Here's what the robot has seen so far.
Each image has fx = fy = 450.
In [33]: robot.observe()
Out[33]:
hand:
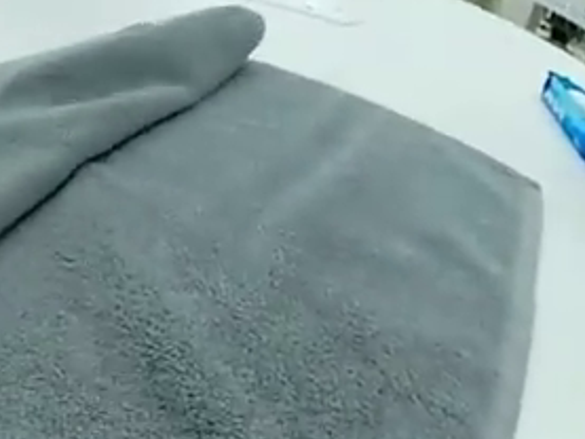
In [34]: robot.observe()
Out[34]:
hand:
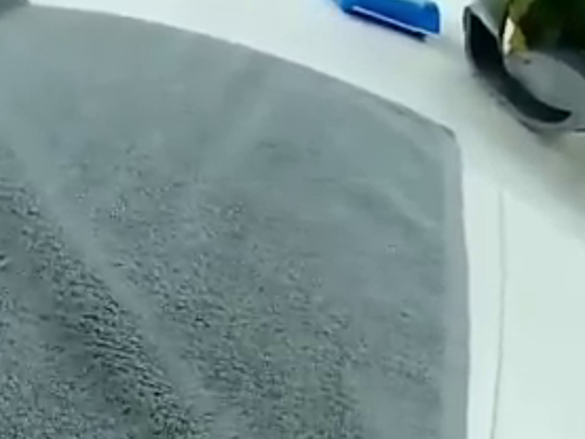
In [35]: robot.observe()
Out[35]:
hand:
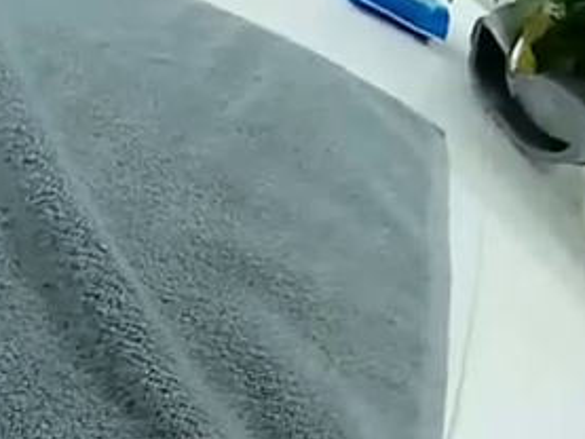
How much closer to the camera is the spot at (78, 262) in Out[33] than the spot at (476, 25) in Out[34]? 24.1 cm.
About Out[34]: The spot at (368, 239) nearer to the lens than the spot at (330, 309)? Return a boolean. False
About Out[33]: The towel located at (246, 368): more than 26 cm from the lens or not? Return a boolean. False
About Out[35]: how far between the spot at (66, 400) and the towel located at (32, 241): 5.0 cm.
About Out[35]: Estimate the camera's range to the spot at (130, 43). 20.8 cm.
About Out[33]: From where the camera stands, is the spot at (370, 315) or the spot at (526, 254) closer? The spot at (370, 315).
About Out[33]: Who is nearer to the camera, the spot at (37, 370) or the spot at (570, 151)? The spot at (37, 370).
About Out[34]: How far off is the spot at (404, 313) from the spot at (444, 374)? 2.9 cm.
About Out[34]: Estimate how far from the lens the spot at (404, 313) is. 17.2 cm.
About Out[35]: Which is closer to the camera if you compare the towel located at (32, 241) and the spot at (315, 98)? The towel located at (32, 241).
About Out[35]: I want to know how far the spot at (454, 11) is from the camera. 65.7 cm.
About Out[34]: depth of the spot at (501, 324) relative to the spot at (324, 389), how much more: 5.2 cm.
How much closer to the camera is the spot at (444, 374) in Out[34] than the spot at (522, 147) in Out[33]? 17.3 cm.
